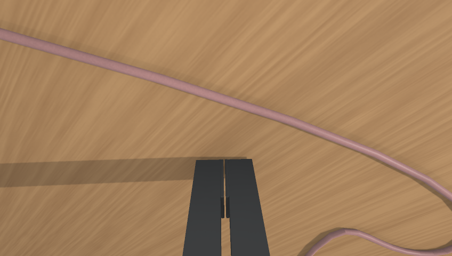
Whether the surface at x=25, y=176 is to the gripper's right. (yes/no) No.
How far is it from the fingertips to the surface at x=25, y=204 (meters)? Answer in a sentence. Measured at the fingertips, my distance to the surface at x=25, y=204 is 0.123 m.
fingers to the surface at x=46, y=182 how far
[meters] Answer in a sentence. The surface at x=46, y=182 is located 0.098 m from the end effector's fingertips.
how far ahead of the gripper tips is the surface at x=25, y=176 along its axis
[meters] Answer in a sentence. Projected onto the approach axis, the distance from the fingertips to the surface at x=25, y=176 comes to 0.006 m.
